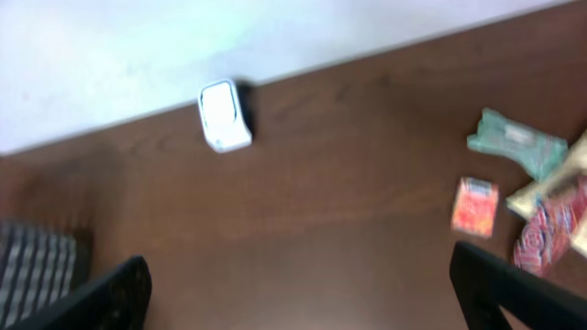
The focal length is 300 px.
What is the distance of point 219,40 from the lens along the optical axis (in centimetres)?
58.4

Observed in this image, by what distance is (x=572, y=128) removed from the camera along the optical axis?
48.1cm

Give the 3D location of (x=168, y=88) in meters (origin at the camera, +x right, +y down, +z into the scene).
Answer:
(-0.289, -0.177, 0.699)

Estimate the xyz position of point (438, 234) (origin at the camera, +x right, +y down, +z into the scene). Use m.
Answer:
(0.240, 0.115, 0.481)

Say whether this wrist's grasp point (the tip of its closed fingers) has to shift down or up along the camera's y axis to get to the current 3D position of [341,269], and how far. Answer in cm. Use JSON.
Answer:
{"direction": "down", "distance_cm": 14.4}

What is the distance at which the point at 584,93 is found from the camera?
49.6 centimetres

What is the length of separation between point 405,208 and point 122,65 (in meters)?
0.632

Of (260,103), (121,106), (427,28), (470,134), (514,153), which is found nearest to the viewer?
(514,153)

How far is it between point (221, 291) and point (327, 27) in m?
0.539

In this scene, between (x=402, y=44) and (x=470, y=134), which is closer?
(x=470, y=134)

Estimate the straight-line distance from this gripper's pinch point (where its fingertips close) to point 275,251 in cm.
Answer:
47.2

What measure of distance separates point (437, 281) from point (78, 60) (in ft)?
2.565

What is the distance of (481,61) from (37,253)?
91.1cm

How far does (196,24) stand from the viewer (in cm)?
54.5

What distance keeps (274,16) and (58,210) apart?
0.714 m

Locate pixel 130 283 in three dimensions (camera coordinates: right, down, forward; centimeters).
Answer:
(-4.6, 3.5, 8.5)

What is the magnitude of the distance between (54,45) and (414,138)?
27.74 inches

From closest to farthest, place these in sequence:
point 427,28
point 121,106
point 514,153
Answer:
point 514,153, point 427,28, point 121,106

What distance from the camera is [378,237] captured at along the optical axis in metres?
0.506

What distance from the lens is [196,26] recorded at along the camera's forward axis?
550 millimetres

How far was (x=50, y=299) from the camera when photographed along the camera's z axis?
55.4cm

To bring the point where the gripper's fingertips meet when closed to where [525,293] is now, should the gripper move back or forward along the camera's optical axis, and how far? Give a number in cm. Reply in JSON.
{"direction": "back", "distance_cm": 3.0}

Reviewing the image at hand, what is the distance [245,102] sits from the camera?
2.300 ft

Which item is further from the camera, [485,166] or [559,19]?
[559,19]

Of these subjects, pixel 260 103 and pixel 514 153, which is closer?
pixel 514 153

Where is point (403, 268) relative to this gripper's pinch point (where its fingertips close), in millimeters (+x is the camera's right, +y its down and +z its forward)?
(181, 134, 383)

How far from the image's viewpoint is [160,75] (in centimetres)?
65.6
